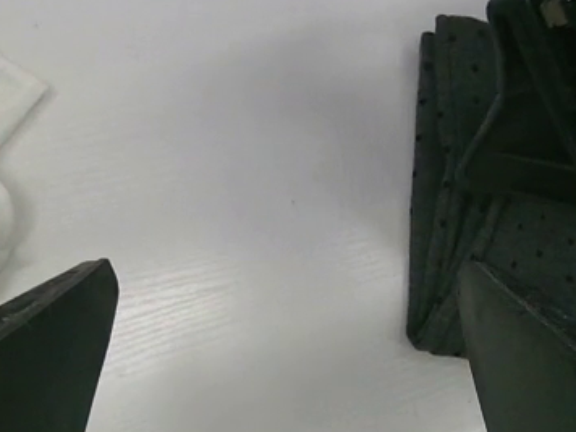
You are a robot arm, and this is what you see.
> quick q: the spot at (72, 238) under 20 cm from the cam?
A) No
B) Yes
A) No
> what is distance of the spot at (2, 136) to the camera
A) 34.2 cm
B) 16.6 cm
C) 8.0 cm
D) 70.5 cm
A) 34.2 cm
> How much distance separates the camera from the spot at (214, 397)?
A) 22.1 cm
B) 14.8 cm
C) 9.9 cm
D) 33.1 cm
D) 33.1 cm
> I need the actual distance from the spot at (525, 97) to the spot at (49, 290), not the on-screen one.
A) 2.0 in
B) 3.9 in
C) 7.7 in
C) 7.7 in
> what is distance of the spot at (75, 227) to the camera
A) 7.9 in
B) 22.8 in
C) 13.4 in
C) 13.4 in
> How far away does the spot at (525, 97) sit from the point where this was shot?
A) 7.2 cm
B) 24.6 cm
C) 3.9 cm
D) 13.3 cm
B) 24.6 cm
